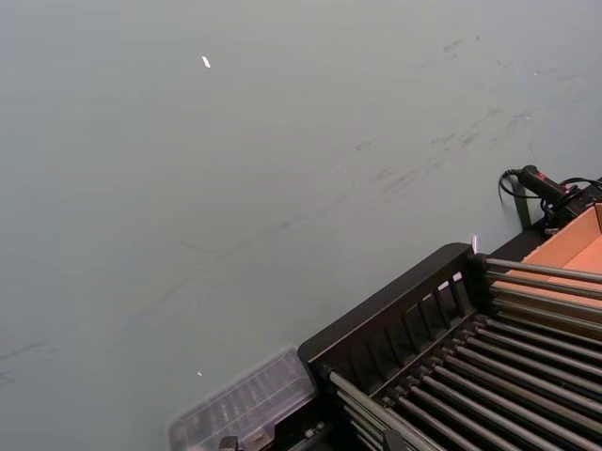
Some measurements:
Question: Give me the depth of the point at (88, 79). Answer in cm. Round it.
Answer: It's roughly 33 centimeters from the lens.

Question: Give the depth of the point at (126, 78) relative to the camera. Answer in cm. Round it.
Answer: About 33 centimeters.

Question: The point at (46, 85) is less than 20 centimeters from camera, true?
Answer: No

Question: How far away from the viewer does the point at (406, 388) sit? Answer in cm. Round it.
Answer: Somewhere near 35 centimeters.

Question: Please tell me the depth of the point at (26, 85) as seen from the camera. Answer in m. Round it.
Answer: The depth is 0.31 meters.

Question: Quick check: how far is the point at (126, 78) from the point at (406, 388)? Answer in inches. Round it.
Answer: Estimated: 15 inches.

